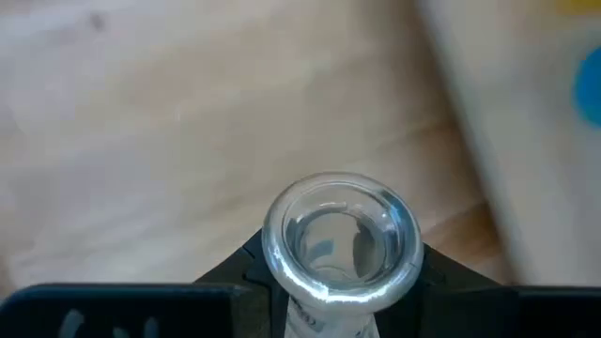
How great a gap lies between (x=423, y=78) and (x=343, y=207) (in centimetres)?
18.0

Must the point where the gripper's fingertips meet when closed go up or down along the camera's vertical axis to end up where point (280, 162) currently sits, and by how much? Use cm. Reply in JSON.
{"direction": "up", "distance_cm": 2.5}

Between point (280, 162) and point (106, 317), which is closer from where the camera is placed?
point (106, 317)

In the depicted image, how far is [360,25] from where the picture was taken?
21.3cm

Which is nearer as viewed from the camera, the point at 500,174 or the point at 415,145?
the point at 500,174

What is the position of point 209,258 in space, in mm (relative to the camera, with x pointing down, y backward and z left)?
(58, -202, 62)

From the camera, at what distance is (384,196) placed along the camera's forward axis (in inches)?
2.99

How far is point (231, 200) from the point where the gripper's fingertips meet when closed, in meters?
0.11

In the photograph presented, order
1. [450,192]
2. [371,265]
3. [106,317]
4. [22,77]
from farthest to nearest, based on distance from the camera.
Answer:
[450,192], [22,77], [371,265], [106,317]

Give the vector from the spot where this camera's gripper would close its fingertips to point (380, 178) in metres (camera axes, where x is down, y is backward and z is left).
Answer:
(-0.014, -0.109, -0.046)

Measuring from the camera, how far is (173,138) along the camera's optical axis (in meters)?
0.20

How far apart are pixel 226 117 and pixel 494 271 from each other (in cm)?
23.4

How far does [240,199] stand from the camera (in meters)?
0.20

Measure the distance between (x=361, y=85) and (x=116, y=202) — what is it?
0.18 m

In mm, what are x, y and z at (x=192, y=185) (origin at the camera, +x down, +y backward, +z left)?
(9, -198, 72)

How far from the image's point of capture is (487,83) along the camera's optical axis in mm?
182

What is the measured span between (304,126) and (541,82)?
0.15m

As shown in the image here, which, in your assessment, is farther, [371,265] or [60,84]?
[60,84]

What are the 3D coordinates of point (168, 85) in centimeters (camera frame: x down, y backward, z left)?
(-5.5, -19.4, 8.6)

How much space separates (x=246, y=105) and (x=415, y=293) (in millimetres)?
167

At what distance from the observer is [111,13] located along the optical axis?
0.19 meters

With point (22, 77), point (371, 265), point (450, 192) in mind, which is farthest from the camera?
point (450, 192)

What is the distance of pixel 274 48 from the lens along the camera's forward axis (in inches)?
8.03

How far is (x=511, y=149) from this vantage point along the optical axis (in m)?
0.19

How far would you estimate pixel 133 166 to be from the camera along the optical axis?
0.19 metres

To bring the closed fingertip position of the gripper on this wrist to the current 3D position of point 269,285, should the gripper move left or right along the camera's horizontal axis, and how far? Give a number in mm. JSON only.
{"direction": "left", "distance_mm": 17}
